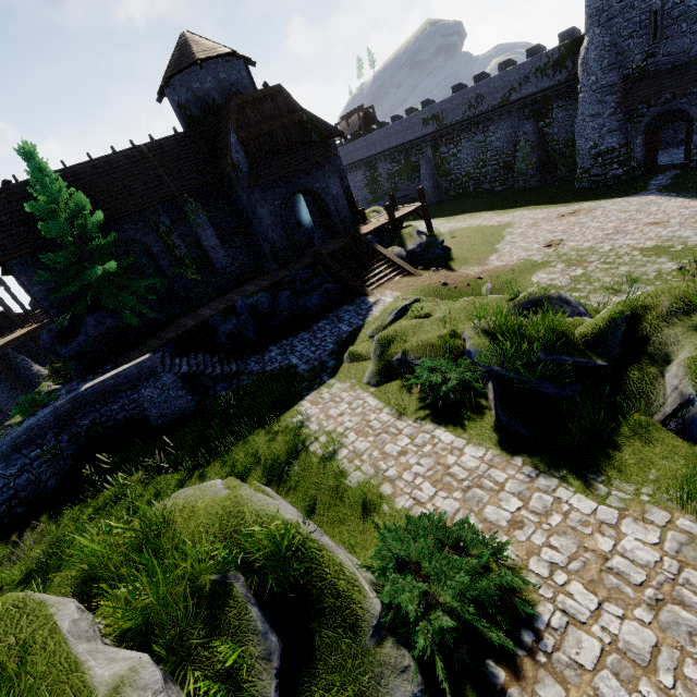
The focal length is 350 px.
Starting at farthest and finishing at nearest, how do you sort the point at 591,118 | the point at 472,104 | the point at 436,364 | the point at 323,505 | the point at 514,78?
1. the point at 472,104
2. the point at 514,78
3. the point at 591,118
4. the point at 436,364
5. the point at 323,505

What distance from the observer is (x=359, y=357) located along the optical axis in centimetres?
1282

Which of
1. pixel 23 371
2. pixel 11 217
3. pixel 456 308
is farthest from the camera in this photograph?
pixel 23 371

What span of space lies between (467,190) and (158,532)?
4566 centimetres

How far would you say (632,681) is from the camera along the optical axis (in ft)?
12.1

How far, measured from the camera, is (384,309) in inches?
602

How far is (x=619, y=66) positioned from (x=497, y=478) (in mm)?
32177

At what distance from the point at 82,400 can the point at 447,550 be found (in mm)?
13707

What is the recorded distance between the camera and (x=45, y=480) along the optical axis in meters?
11.4

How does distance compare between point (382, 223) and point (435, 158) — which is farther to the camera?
point (435, 158)

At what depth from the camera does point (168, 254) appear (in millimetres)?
21094

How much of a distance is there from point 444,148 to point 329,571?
4649 cm

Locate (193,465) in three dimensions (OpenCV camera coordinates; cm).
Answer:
(-489, 369, 1099)

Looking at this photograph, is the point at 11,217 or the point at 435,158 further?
the point at 435,158

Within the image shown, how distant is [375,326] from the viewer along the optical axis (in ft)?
47.0

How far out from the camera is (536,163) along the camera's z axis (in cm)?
3334

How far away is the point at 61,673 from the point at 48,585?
8422 millimetres

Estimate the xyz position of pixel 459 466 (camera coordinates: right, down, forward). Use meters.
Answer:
(2.21, 2.37, 6.98)

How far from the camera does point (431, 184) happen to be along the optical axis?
44.1 metres

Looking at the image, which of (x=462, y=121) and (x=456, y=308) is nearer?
(x=456, y=308)

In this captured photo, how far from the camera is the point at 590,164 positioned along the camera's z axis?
1073 inches

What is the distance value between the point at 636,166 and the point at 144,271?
3518cm

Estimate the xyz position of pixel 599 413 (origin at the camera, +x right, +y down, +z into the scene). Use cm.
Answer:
(481, 124, 668)
